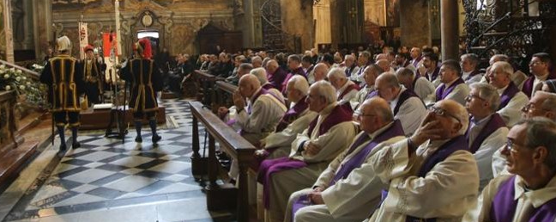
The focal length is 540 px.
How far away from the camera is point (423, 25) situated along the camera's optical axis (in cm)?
1764

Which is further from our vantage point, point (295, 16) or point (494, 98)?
point (295, 16)

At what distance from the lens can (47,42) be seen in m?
21.1

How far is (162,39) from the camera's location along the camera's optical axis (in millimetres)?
22803

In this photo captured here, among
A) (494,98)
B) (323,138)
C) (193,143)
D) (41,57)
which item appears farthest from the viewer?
(41,57)

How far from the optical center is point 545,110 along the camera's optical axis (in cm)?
342

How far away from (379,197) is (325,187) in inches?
23.4

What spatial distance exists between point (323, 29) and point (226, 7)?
14.7ft

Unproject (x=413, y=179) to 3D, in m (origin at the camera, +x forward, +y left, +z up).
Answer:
(2.89, -0.71, -0.36)

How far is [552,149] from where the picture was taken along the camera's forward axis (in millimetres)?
2183

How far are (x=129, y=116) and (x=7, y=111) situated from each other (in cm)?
342

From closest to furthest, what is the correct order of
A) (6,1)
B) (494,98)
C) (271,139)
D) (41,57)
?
(494,98) < (271,139) < (6,1) < (41,57)

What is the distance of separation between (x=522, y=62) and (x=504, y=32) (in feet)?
1.68

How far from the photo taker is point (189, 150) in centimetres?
858

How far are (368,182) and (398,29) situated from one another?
21096mm

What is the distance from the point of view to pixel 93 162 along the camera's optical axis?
25.7ft

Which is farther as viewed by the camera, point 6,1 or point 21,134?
point 6,1

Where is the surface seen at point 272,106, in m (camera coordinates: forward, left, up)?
(6.21, 0.07, 0.05)

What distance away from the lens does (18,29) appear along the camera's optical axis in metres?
20.6

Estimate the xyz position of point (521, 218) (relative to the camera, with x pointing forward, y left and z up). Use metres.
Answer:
(2.26, -0.99, -0.44)

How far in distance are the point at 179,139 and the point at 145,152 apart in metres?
1.12

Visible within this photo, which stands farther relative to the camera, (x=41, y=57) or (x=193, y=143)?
(x=41, y=57)

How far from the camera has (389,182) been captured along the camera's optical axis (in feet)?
10.5
